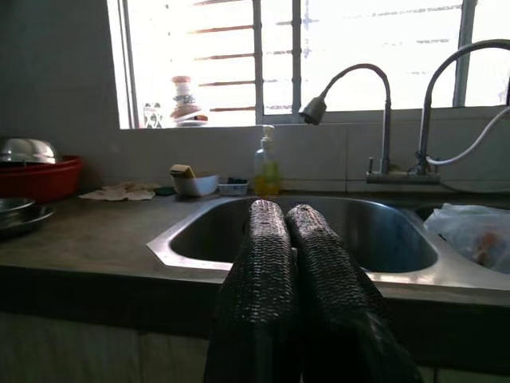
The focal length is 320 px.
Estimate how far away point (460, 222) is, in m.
0.519
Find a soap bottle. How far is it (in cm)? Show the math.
Location: (268, 185)
Opposite edges: (267, 125), (267, 195)
Apparent size = 195 - 125 = 70 px
Real size ≈ 18.7 cm
Distance = focal length * real size / apparent size = 320 * 18.7 / 70 = 85.5 cm
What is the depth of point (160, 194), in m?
0.927
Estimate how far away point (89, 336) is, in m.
0.485
